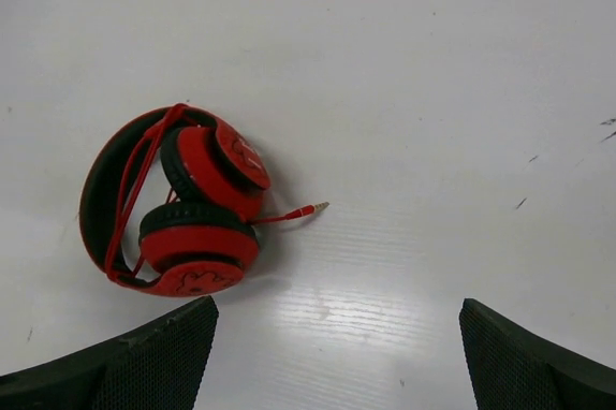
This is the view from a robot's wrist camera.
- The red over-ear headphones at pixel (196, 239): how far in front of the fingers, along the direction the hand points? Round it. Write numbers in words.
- eleven centimetres
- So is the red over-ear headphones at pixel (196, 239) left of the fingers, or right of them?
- left
